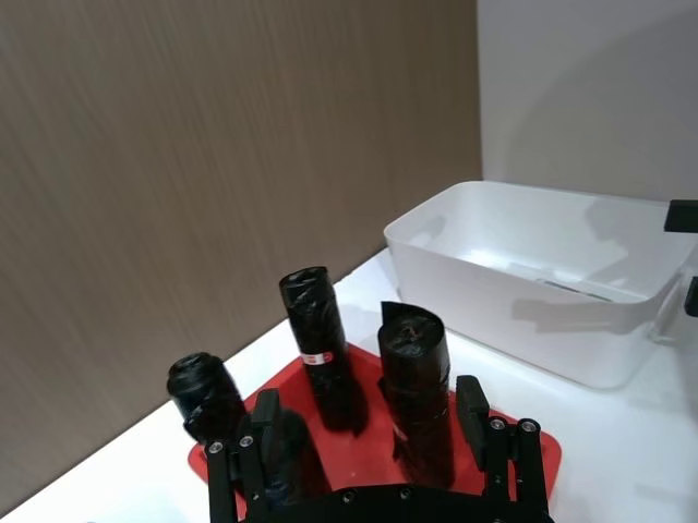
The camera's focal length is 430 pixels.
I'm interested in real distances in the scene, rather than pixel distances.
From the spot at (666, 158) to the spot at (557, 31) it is 0.270 m.
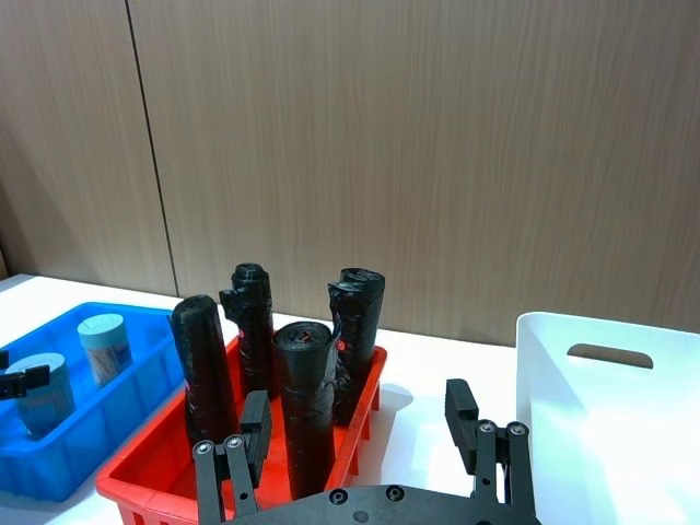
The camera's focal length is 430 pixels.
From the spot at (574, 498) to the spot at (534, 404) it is 0.112 m.
